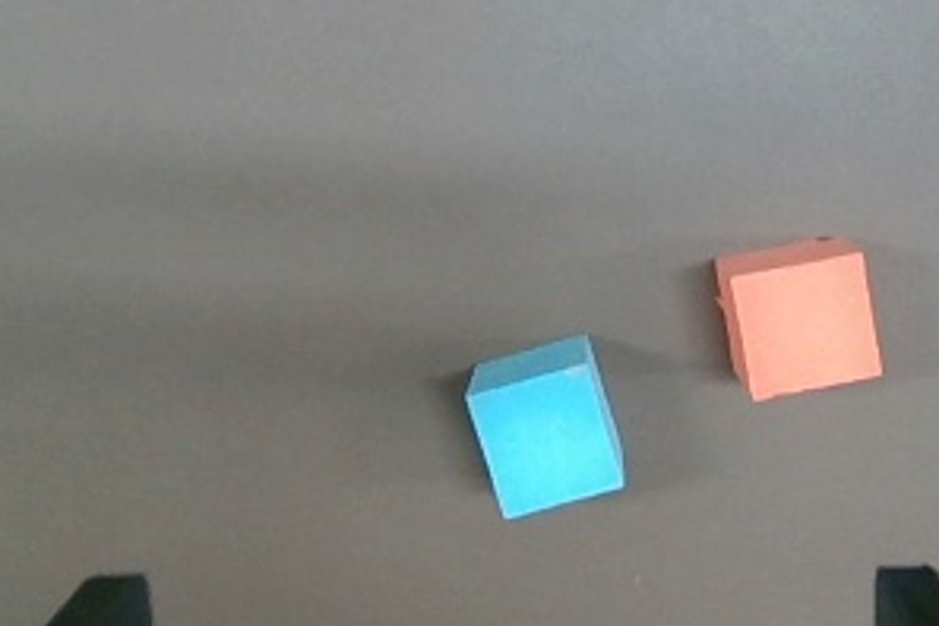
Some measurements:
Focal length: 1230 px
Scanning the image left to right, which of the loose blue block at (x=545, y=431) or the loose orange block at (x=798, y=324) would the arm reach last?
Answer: the loose orange block
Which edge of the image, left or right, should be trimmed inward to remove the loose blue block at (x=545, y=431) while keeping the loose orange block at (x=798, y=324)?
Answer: left
